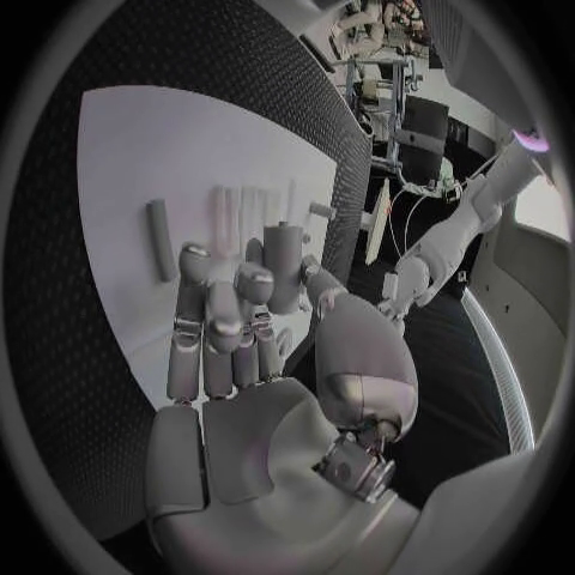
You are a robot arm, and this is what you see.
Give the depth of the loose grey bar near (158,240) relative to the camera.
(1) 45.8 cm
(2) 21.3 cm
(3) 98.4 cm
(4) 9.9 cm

(4)

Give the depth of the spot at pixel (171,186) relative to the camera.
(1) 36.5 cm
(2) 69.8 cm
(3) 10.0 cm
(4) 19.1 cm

(3)

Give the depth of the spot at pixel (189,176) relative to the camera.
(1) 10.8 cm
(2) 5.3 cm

(1)

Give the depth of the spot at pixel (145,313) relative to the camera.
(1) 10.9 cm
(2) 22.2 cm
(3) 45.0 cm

(1)

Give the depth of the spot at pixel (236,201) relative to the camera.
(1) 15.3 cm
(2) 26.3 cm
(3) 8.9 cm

(1)

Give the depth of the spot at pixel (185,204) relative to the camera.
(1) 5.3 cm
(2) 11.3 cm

(2)

